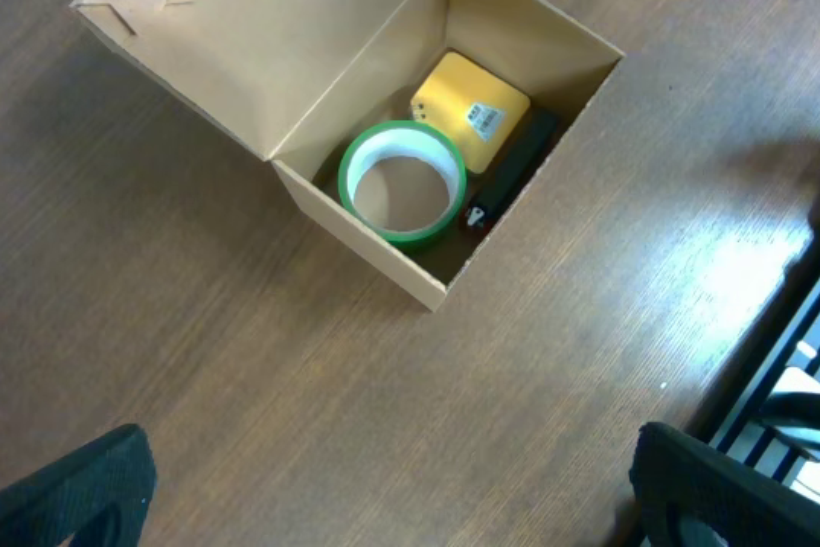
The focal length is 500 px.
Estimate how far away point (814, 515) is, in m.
0.060
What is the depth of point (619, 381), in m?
0.372
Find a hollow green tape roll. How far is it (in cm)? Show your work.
Location: (400, 137)
Opposite edges: (354, 142), (454, 217)
Apparent size = sqrt((454 - 354)**2 + (217 - 142)**2) = 125 px
Physical size ~ 8.9 cm
Depth = focal length * physical size / apparent size = 500 * 8.9 / 125 = 35.6 cm
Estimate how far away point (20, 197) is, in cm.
40.0
